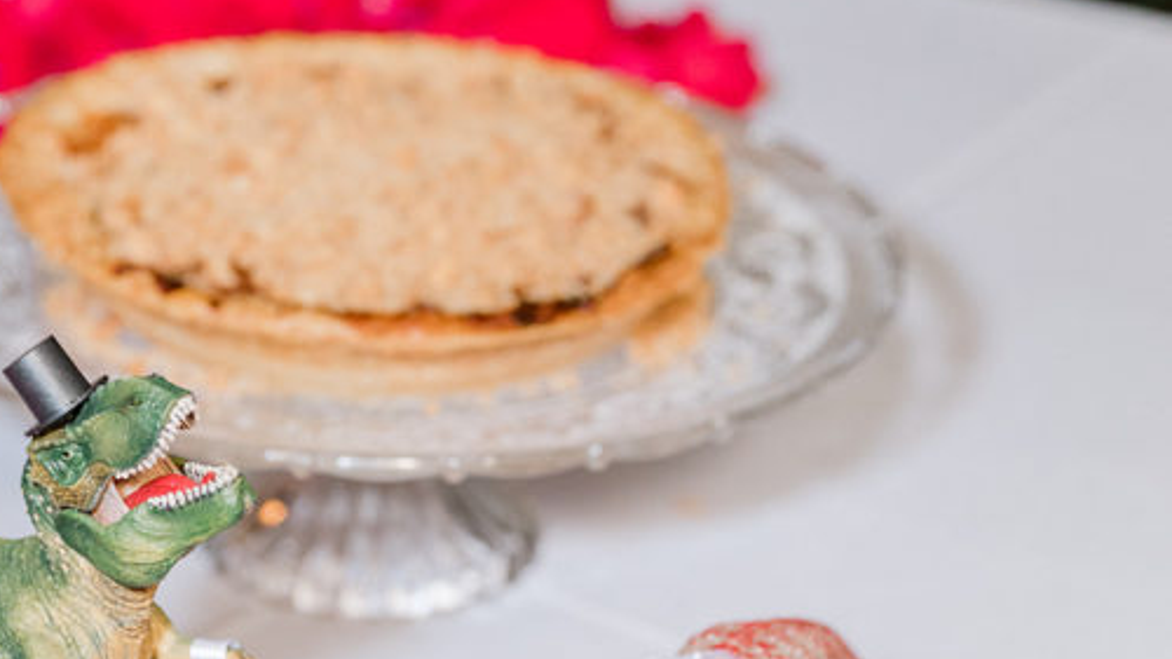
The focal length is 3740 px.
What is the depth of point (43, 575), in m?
0.960
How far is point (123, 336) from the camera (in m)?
1.188
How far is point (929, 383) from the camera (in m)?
1.298
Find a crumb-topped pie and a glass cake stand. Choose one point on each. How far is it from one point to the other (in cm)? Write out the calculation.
Crumb-topped pie: at (369, 207), depth ≈ 120.7 cm
Glass cake stand: at (409, 456), depth ≈ 109.2 cm
Difference in the image plane ≈ 8.1 cm
Depth difference = 120.7 − 109.2 = 11.5 cm
Total distance = √(difference in the image plane² + depth difference²) = √(8.1² + 11.5²) = 14.1 cm
